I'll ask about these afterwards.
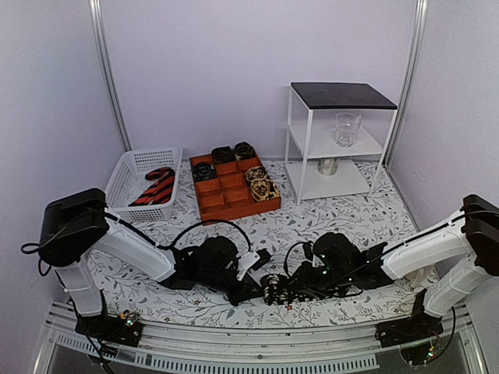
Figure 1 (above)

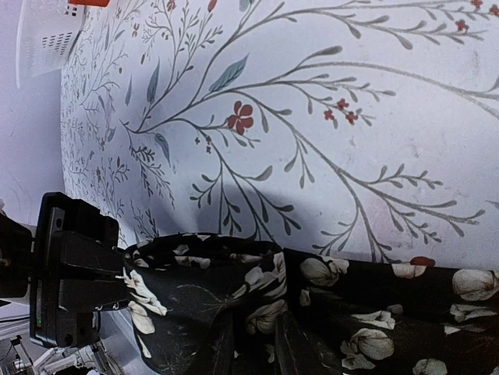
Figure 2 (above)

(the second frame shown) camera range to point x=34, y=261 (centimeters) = 12.3
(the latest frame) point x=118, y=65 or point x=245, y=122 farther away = point x=118, y=65
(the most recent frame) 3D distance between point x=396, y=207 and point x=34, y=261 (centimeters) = 19.0
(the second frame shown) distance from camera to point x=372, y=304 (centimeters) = 8.2
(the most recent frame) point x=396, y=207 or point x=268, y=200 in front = point x=396, y=207
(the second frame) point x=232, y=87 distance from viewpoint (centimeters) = 11.6
